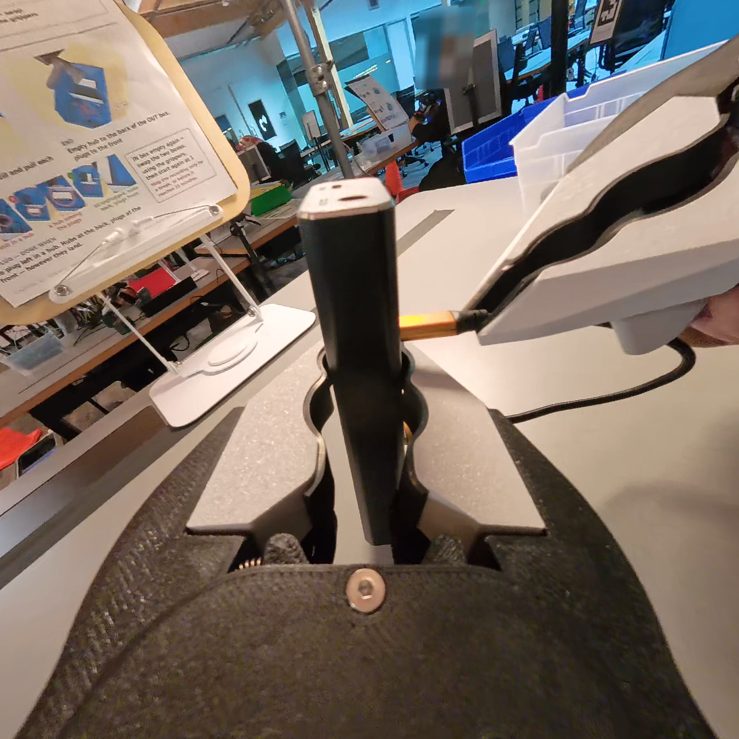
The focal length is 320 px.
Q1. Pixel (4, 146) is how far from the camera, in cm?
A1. approx. 31.0 cm

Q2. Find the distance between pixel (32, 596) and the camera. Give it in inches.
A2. approx. 9.9 in

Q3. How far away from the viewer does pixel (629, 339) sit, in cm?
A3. approx. 11.5 cm

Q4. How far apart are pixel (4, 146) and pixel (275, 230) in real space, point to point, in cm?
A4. approx. 144.6 cm

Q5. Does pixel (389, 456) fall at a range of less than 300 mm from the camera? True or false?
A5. true

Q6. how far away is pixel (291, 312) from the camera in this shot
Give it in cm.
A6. approx. 48.3 cm

